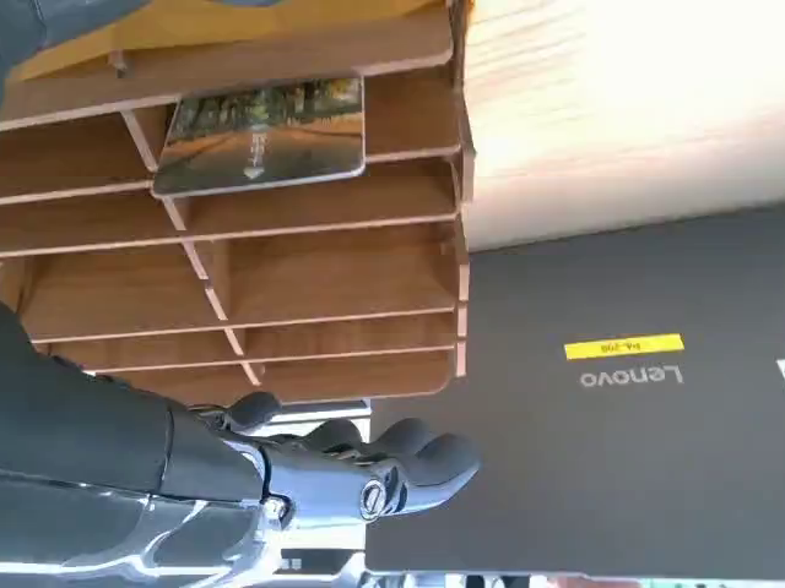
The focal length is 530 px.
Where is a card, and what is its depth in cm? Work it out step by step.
Location: (259, 135)
Edges: (162, 148), (364, 124)
Span in pixels = sqrt((364 - 162)^2 + (148 - 124)^2) = 203 px
Real span ≈ 5.4 cm
Depth = focal length * real span / span in pixels = 530 * 5.4 / 203 = 14.1 cm
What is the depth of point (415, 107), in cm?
16.7
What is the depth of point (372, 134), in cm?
16.6
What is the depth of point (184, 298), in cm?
23.3
